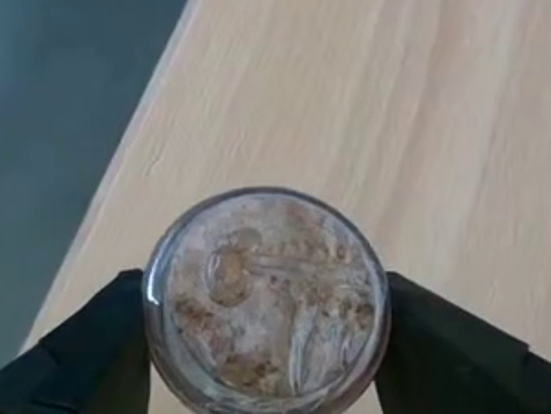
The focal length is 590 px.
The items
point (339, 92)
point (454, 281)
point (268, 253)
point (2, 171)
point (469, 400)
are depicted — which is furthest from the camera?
point (2, 171)

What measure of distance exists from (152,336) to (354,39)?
0.558ft

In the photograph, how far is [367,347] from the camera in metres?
0.091

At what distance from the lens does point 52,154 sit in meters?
1.151

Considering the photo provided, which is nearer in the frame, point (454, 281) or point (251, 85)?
point (454, 281)

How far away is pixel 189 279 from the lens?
3.60 inches

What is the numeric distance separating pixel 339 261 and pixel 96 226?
0.136 m

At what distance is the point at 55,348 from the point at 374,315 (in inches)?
1.85

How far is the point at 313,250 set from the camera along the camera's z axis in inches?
3.73

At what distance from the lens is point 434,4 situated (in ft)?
0.764

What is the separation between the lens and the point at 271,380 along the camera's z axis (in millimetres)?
87

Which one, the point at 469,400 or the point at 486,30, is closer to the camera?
the point at 469,400

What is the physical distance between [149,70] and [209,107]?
3.432ft

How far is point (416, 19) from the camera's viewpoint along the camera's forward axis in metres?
0.231

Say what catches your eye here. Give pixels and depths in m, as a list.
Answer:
- tiny brownish jar [262,325]: 0.089 m

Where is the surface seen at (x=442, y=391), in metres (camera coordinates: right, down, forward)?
(0.021, 0.024, 0.079)

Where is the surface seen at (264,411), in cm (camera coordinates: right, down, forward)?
(-0.2, 2.9, 8.6)

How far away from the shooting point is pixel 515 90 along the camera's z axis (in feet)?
0.719
